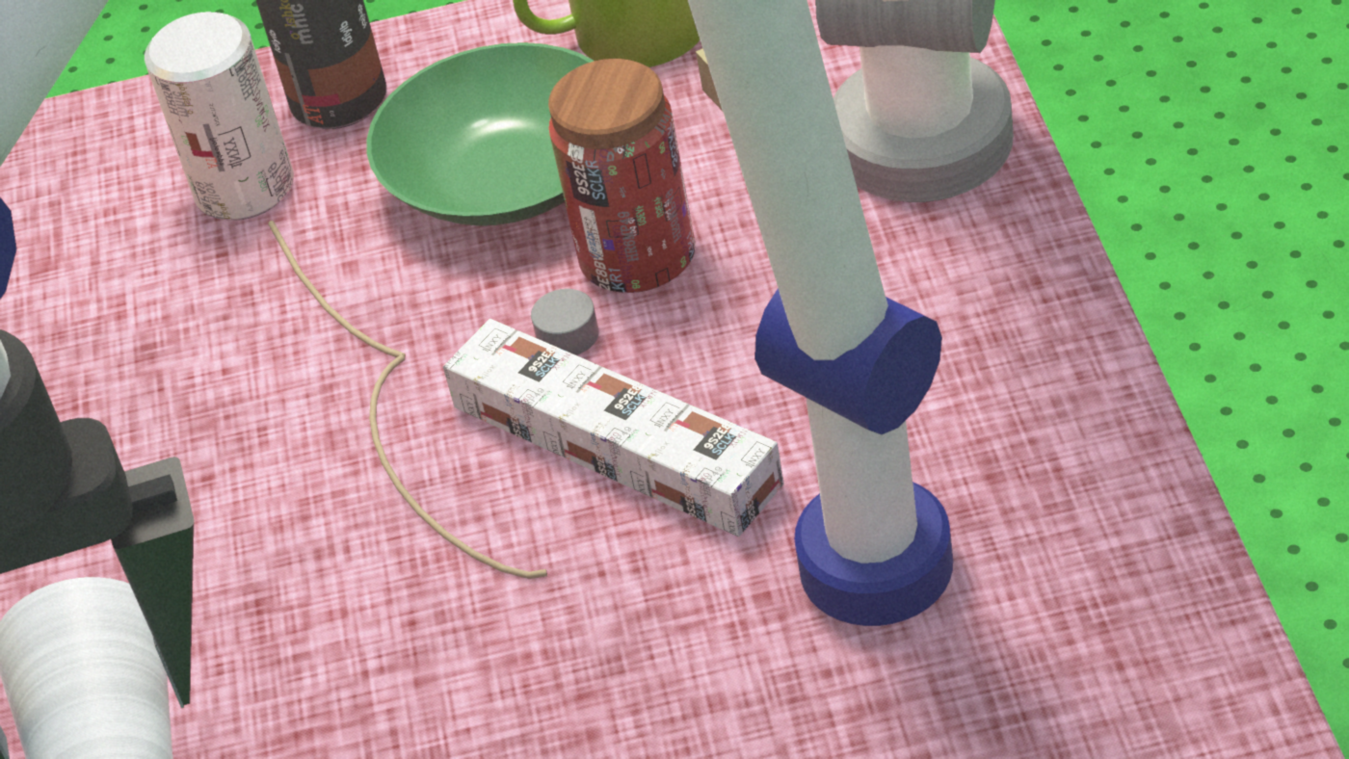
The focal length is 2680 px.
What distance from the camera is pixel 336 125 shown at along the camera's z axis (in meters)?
1.752

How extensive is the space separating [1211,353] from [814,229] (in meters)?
1.507

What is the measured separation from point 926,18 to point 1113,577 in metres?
0.347

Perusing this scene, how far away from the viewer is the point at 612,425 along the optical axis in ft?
4.886

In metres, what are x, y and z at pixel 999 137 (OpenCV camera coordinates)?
(0.197, -0.147, 1.622)

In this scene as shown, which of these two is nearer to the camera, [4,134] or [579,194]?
[4,134]

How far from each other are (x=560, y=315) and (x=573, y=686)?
260 mm

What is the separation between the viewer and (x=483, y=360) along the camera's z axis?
153.9 cm

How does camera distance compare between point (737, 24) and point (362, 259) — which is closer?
point (737, 24)

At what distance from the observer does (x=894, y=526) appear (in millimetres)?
1381

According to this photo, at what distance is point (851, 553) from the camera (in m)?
1.395

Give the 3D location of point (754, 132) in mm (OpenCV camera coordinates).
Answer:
(35, -107, 1163)

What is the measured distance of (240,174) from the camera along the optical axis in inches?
66.08

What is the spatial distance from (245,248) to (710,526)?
15.56 inches

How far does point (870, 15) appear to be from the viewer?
1.549 metres

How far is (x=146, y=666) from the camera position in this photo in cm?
100.1

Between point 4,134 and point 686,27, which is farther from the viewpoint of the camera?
point 686,27
